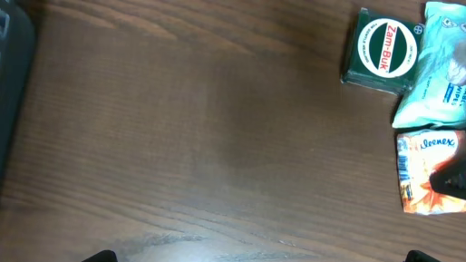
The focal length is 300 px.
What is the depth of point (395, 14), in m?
0.296
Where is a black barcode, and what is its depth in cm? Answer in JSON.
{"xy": [403, 160], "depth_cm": 27.3}
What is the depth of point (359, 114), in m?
0.288
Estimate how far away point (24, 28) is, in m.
0.260
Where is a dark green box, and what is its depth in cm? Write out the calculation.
Position in the image: (383, 46)
Edges: (375, 88), (391, 17)
Size in pixels = sqrt((391 - 375)^2 + (88 - 17)^2) = 73 px
Physical size ≈ 6.5 cm
Depth = focal length * physical size / size in pixels = 300 * 6.5 / 73 = 26.7 cm
